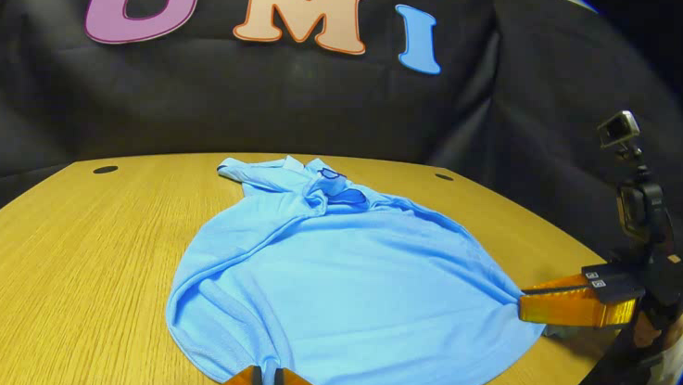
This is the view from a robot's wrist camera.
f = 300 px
> I need the depth offset of the spot at (480, 384) relative to the spot at (148, 378), please. (Unit: mm) Just the number.
39
> Relative to the spot at (382, 219), how far back does the spot at (246, 126) sit, in mm? Just the number.
321
> Depth estimate for the spot at (393, 111), please. (Unit: mm) Just the number.
818
> Please tell me the depth of the spot at (115, 176) as seen from the camera. (Unit: mm) Just the number.
429
